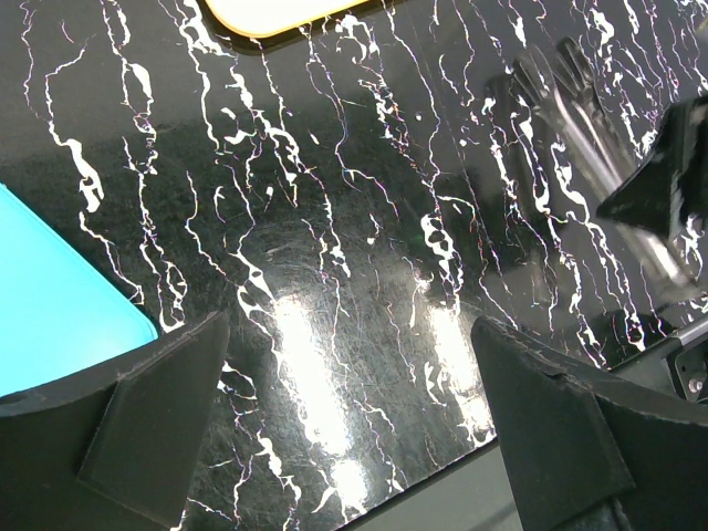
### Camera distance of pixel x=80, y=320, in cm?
~27.7 cm

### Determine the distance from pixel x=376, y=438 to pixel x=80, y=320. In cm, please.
~22.7 cm

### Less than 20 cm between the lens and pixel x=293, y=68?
No

